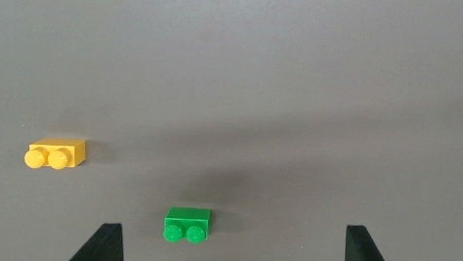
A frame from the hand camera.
the yellow block separation from fingertips	44cm.
fingertips to the green brick along approach axis	37cm.
